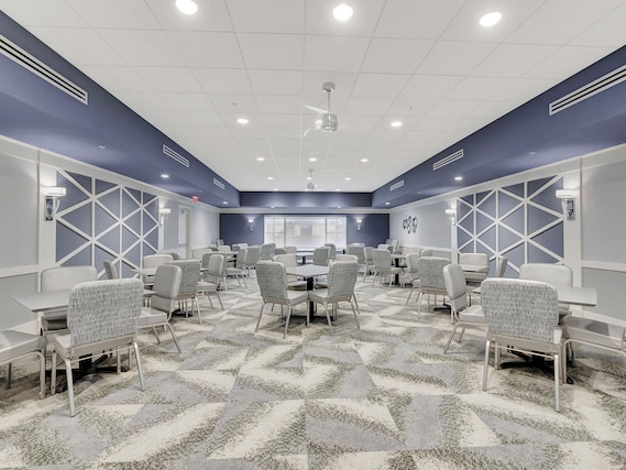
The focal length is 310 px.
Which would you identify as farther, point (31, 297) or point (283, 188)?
point (283, 188)

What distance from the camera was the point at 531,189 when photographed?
5.83m

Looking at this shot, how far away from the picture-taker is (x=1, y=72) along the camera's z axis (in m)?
2.39

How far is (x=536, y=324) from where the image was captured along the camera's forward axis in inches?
93.3

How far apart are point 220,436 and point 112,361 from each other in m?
1.90

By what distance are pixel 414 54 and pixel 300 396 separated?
319 centimetres

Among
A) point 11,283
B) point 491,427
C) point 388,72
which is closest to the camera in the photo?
point 491,427

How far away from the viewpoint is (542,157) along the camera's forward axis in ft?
15.3

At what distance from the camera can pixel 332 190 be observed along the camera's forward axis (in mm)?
12098

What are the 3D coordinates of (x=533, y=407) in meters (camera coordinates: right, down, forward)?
(1.67, 1.31, 2.36)

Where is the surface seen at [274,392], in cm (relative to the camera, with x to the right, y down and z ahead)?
(-32, 131, 262)

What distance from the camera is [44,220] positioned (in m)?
4.50

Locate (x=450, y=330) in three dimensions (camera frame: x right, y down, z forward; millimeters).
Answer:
(1871, 1300, 4241)

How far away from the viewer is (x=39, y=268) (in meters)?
4.37

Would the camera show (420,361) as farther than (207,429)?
Yes

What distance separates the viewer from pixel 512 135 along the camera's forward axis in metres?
4.29

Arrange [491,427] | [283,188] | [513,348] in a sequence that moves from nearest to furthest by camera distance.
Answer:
[491,427] → [513,348] → [283,188]

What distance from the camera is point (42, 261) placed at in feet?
14.5

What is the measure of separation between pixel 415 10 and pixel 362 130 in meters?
2.71

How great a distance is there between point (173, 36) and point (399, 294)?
6.00m

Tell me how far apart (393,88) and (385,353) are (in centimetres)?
299

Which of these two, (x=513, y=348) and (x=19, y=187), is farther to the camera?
(x=19, y=187)

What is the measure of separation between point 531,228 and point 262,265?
509 centimetres
